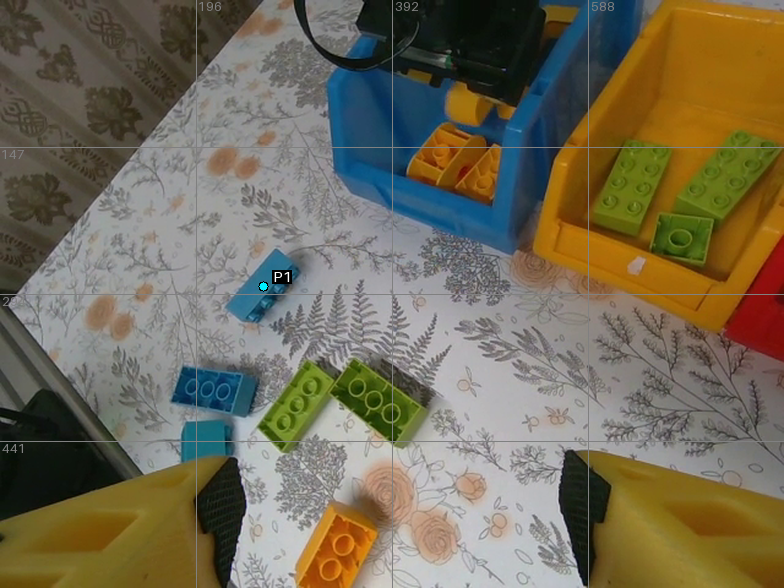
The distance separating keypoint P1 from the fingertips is 318 mm.
